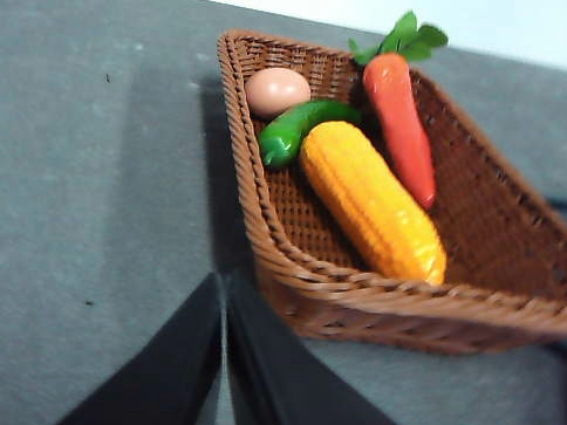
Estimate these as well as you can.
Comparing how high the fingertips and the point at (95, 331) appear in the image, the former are higher.
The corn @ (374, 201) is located 19.6 centimeters from the end effector's fingertips.
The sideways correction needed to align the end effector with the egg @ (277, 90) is 4.0 centimeters right.
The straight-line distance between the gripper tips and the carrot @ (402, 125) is 32.3 centimeters.
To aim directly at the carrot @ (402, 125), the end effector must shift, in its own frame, down.
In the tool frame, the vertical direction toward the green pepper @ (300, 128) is down.
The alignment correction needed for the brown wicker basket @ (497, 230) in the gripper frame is 16.9 centimeters right and 8.8 centimeters down.
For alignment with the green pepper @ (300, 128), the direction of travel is right.
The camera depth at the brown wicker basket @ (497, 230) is 33.4 centimeters.
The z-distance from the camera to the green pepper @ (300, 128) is 38.1 centimeters.
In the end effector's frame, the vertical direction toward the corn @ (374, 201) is down.
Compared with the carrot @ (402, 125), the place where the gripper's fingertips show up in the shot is lower.
